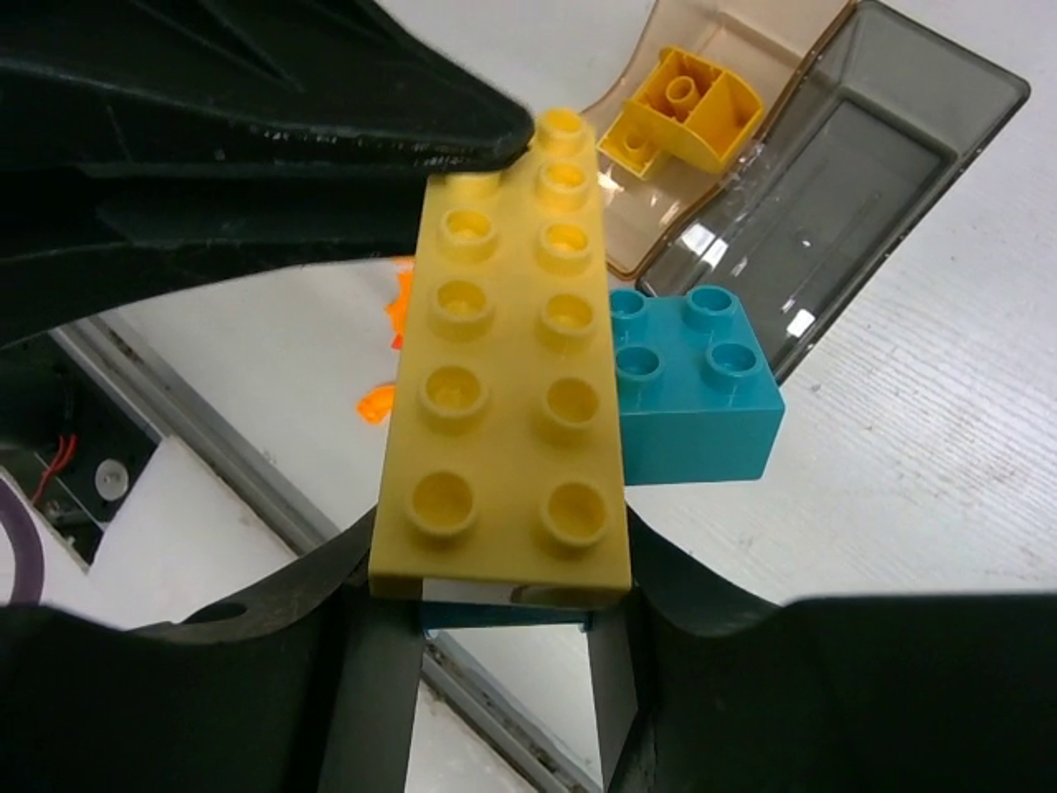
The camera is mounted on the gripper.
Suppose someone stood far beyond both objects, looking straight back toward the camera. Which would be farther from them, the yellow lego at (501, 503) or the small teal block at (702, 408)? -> the yellow lego
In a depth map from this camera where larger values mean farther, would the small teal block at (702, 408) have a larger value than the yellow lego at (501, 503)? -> yes
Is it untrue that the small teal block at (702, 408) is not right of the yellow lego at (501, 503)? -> yes
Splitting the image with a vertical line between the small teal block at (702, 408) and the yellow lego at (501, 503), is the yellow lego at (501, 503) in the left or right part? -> left
